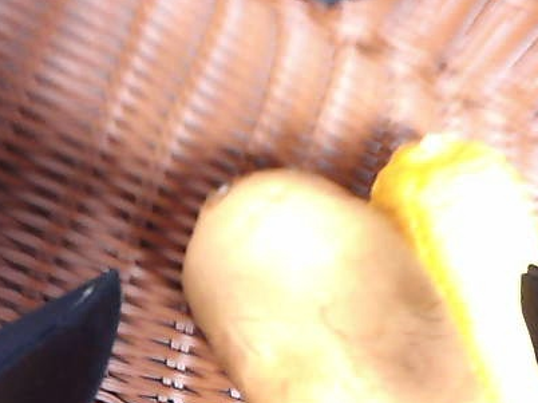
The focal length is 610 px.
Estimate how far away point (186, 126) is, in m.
0.189
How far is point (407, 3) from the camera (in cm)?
20.3
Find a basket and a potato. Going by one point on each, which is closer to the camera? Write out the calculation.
Basket: at (109, 48), depth ≈ 18.7 cm
Potato: at (320, 313), depth ≈ 15.4 cm
Comparison: 15.4 < 18.7
Closer to the camera: potato
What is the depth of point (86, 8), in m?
0.187
